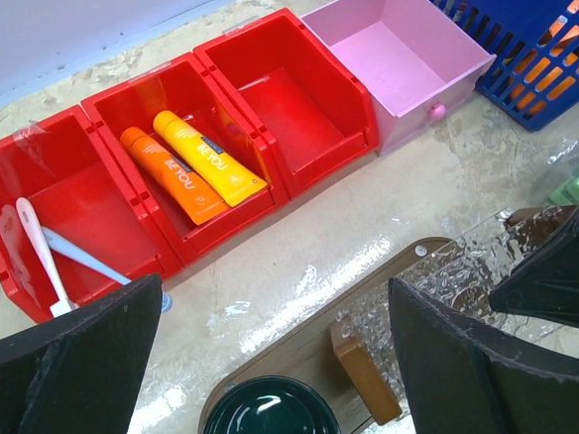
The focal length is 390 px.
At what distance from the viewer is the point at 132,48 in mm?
510

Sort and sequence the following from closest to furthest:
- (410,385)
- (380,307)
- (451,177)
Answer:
(410,385), (380,307), (451,177)

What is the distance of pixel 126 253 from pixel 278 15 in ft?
0.983

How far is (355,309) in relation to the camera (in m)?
0.275

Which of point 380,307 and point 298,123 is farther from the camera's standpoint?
point 298,123

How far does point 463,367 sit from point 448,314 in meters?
0.022

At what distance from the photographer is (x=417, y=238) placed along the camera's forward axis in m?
0.413

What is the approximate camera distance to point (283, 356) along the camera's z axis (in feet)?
1.098

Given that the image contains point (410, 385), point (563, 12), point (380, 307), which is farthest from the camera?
point (563, 12)

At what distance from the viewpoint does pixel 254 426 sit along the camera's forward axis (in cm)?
29.9

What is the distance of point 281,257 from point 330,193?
0.302 ft

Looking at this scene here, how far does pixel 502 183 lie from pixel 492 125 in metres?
0.083

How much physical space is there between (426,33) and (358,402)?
1.418ft

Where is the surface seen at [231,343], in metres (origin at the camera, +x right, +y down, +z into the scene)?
(-0.054, 0.119, 0.362)

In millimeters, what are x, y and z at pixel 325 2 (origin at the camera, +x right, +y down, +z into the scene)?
(52, -305, 550)

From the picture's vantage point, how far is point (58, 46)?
485mm

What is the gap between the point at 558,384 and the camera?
0.054m

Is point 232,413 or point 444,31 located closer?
point 232,413

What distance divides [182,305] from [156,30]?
38.1 centimetres

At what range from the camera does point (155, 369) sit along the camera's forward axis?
0.349 meters

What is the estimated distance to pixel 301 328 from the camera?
1.136 feet

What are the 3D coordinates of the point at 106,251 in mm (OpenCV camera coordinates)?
(-183, 34, 387)

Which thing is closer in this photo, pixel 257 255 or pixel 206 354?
pixel 206 354
